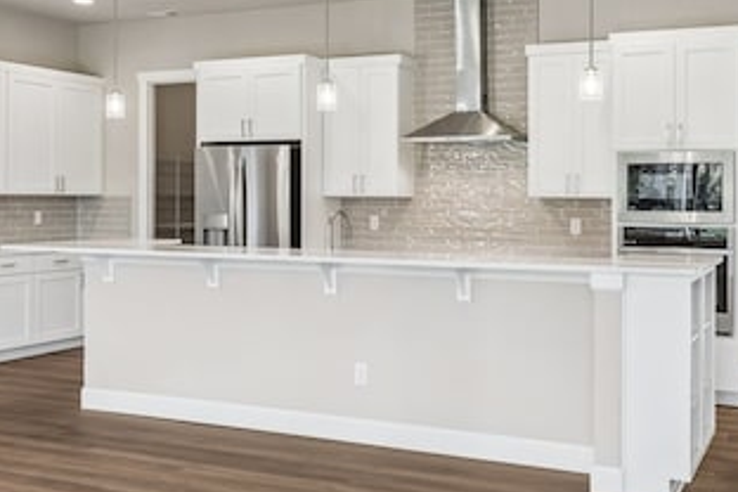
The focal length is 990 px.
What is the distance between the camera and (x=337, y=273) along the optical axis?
522 centimetres

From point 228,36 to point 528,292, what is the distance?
454 cm

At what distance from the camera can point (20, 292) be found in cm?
770

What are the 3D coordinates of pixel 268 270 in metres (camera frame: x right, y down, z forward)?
(-0.55, 0.13, 5.43)

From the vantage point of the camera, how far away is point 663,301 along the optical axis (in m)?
4.28

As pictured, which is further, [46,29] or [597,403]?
[46,29]

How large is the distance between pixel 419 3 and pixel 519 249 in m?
2.05

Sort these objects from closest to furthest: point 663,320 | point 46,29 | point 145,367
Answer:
point 663,320
point 145,367
point 46,29

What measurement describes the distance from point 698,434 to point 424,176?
3465 millimetres

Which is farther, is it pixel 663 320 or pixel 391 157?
pixel 391 157

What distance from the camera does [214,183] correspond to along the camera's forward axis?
776 cm

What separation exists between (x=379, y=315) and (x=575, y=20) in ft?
10.1

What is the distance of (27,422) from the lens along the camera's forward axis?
223 inches

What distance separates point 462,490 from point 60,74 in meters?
5.51

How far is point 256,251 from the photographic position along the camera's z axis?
547 cm

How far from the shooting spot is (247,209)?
7606 mm

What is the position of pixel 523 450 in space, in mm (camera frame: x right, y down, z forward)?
(738, 970, 4817)

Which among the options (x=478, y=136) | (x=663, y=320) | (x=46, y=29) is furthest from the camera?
(x=46, y=29)

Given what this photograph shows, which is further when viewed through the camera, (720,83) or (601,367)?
(720,83)

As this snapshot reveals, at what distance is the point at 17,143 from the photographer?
7912 millimetres

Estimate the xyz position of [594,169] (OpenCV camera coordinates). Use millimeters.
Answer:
(1543, -530, 6788)

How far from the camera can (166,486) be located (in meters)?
4.42

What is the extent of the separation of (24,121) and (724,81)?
532 cm
